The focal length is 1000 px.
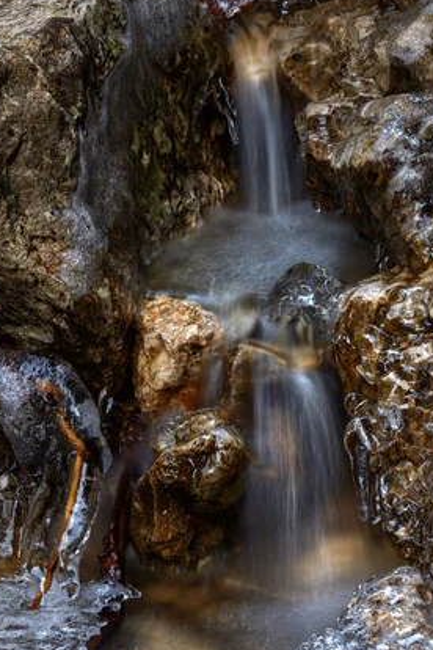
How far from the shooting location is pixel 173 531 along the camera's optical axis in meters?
3.09

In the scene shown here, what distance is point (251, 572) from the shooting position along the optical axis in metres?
3.11

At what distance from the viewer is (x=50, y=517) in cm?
317

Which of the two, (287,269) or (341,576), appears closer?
(341,576)

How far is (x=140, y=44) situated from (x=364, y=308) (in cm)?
125

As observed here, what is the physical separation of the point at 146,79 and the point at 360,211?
89cm

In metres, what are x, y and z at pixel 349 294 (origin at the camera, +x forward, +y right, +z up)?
(3.17, 0.42, 0.10)

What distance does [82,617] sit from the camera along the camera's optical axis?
286 cm

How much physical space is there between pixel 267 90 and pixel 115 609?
222 centimetres

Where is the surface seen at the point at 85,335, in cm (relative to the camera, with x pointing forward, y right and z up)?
(316, -41, -3)

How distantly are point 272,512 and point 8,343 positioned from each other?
997 millimetres

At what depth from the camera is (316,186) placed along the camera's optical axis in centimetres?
390

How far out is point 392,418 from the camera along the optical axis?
292 cm

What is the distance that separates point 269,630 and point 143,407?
0.86 meters

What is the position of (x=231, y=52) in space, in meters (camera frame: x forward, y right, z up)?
(4.15, 0.06, 1.13)

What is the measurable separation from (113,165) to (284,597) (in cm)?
149

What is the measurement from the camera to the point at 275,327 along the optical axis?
3292 mm

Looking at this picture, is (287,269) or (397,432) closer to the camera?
(397,432)

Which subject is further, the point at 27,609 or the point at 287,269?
the point at 287,269

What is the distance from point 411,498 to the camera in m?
2.87

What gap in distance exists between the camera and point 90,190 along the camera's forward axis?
10.4ft
